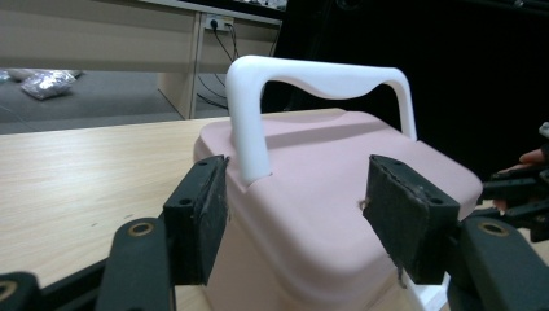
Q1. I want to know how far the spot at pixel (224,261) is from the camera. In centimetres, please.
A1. 20.1 centimetres

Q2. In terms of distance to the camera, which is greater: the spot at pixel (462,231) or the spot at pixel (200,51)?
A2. the spot at pixel (200,51)

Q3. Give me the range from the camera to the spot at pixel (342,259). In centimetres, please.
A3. 13.7 centimetres

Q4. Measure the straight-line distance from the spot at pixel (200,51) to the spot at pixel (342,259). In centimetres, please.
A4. 164.0 centimetres

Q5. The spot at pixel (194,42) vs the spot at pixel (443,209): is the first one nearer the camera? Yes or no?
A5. no

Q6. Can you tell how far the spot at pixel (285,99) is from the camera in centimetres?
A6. 163.4 centimetres

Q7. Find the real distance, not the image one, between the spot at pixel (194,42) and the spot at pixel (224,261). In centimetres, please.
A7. 154.8 centimetres

